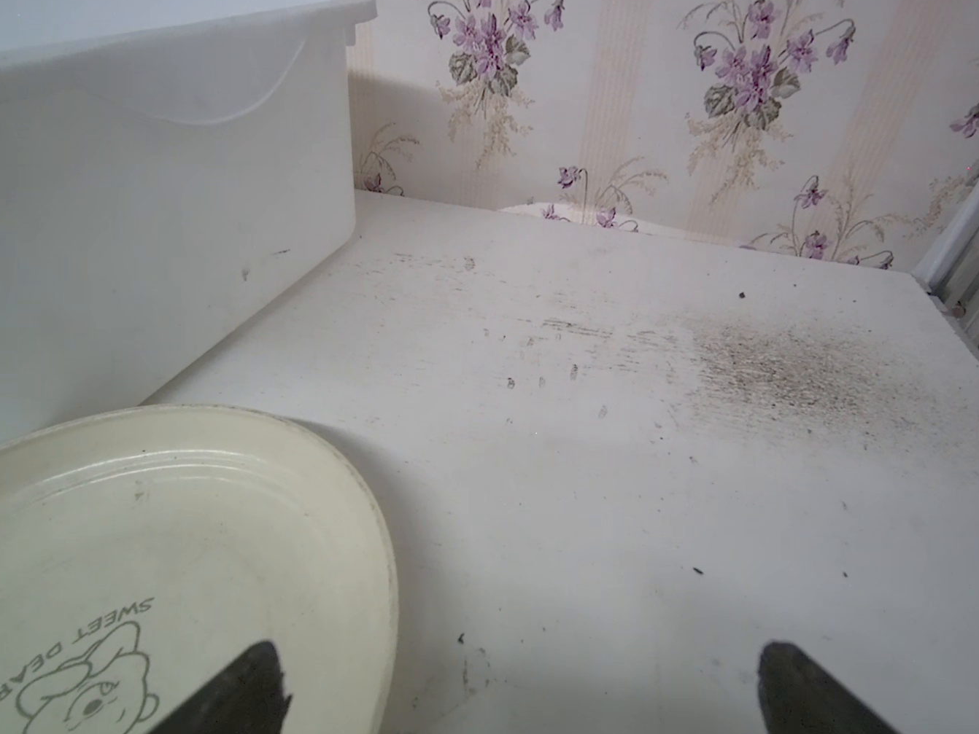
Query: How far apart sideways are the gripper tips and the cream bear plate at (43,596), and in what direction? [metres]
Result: left 0.175 metres
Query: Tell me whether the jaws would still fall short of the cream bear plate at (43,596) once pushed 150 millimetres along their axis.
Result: no
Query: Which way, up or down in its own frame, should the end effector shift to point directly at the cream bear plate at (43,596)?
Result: down
